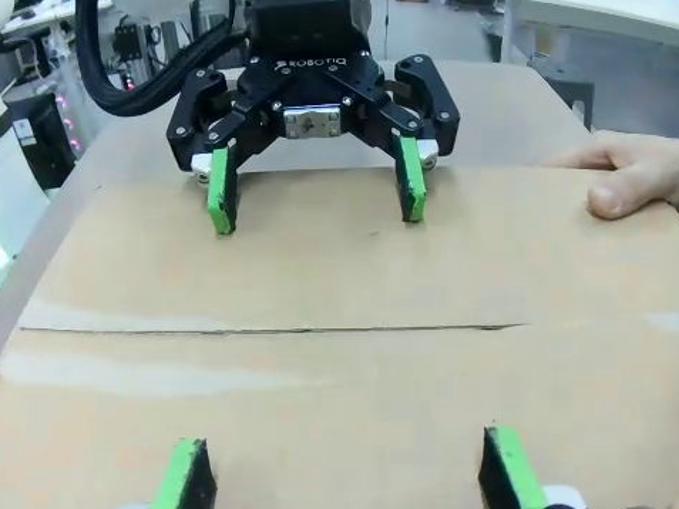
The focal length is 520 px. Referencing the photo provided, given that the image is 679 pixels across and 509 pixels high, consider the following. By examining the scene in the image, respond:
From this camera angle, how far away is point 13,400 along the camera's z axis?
6.15 inches

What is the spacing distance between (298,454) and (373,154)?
15.37 inches

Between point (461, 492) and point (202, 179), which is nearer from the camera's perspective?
point (461, 492)

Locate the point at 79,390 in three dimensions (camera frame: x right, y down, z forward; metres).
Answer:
(-0.091, 0.046, 0.161)

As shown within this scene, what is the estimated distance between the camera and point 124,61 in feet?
5.865

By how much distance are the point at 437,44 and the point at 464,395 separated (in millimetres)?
3528

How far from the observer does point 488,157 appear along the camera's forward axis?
1.631ft

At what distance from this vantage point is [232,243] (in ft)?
0.790

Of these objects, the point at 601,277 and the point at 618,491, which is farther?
the point at 601,277

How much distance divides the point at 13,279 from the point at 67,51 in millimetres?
1915

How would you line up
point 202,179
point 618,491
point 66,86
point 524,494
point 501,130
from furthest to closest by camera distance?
point 66,86 > point 501,130 > point 202,179 > point 618,491 > point 524,494

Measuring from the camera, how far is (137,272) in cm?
22.8

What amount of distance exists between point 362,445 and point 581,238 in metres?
0.158

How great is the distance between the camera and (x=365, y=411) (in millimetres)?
154

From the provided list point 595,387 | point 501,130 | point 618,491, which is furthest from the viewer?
point 501,130

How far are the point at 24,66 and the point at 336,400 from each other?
13.061 feet

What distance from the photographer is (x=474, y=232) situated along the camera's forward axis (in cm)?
24.0

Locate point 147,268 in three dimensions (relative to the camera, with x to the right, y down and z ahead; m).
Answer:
(-0.090, 0.005, 0.230)

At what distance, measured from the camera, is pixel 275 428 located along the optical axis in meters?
0.150

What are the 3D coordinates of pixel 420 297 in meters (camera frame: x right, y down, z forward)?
(0.033, 0.018, 0.210)

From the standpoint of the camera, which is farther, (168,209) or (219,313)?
(168,209)

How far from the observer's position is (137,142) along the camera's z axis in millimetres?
551

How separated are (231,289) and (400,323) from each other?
73mm
